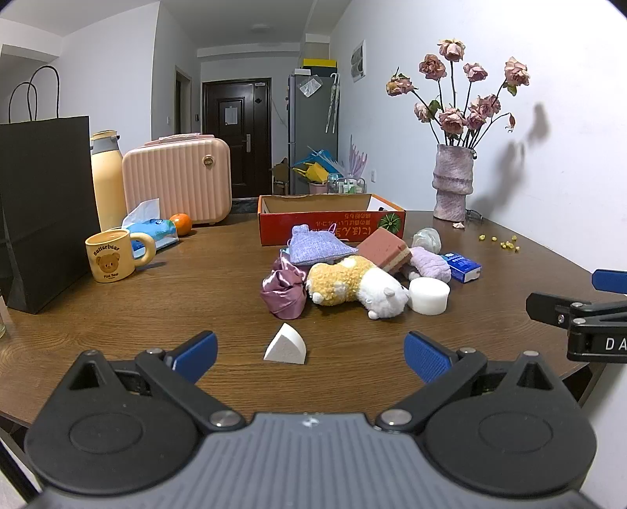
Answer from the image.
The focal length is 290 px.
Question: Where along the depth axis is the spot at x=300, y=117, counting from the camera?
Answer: around 9.7 feet

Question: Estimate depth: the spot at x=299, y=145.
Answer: around 10.1 feet

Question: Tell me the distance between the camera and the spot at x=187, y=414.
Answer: around 0.2 feet

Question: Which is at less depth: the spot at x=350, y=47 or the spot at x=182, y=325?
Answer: the spot at x=182, y=325

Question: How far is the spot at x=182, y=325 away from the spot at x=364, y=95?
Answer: around 7.9 feet

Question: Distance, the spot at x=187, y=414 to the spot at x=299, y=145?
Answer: around 10.8 feet

